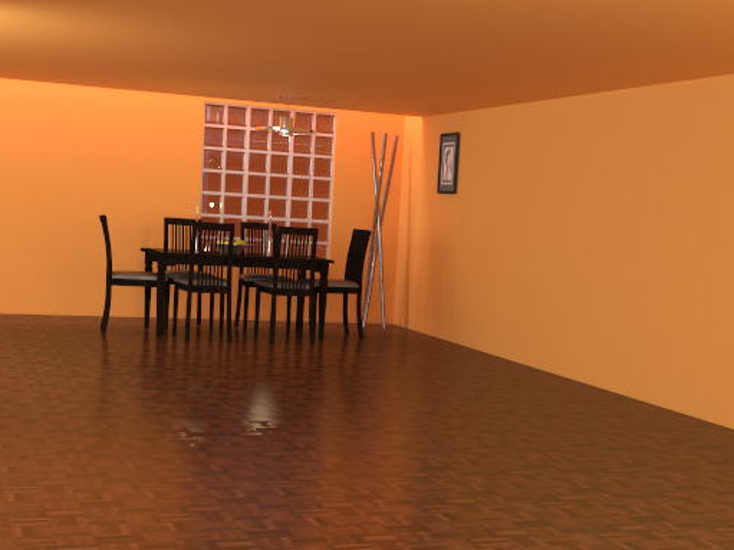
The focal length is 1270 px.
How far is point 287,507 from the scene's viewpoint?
4000 mm

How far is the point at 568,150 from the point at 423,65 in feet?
4.88

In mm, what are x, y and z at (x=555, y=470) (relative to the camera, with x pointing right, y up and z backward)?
(718, -746, -4800)

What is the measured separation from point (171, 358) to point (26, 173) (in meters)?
2.88

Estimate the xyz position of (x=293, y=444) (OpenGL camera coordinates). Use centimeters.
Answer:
(-29, -68, -508)

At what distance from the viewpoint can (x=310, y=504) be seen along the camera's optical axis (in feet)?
13.3

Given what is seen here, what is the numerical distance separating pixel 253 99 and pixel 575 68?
3.84 metres

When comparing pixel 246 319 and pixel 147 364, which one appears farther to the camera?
pixel 246 319

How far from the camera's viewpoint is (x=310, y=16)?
17.4 feet

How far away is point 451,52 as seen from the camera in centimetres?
612

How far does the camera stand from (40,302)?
32.6 feet

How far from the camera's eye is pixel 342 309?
10666 millimetres

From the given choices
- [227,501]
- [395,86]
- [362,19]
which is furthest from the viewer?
[395,86]

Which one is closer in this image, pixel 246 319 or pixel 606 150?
pixel 606 150

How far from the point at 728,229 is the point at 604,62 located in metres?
1.01

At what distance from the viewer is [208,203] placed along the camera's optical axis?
10292 millimetres

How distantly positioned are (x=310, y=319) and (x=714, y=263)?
3421 millimetres

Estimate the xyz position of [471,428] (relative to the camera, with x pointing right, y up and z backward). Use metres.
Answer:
(0.47, -0.69, -5.67)

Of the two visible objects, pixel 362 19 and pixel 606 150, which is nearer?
pixel 362 19

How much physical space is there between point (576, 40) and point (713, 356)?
180 cm

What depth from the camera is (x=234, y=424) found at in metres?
5.48

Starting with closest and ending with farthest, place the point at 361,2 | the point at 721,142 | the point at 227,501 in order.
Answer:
the point at 227,501
the point at 361,2
the point at 721,142

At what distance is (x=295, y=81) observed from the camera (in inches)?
317
